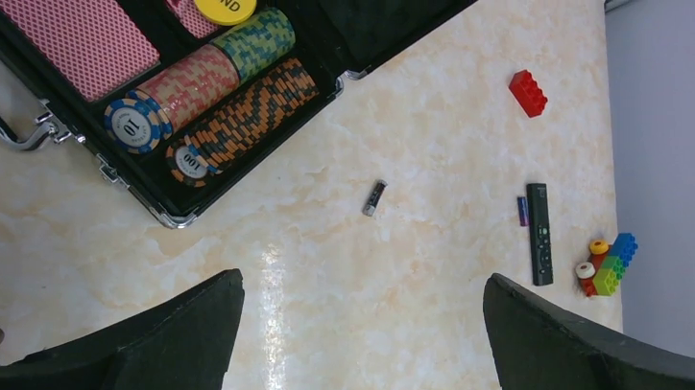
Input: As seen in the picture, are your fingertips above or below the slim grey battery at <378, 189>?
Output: In the picture, the fingertips are below the slim grey battery at <378, 189>.
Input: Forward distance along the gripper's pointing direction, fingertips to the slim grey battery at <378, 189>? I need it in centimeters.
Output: Only counting the approach direction, the slim grey battery at <378, 189> is forward of the fingertip plane by 24.2 centimeters.
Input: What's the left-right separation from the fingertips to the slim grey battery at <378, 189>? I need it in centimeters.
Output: Measured left/right from the fingertips, the slim grey battery at <378, 189> sits 2.1 centimeters right.
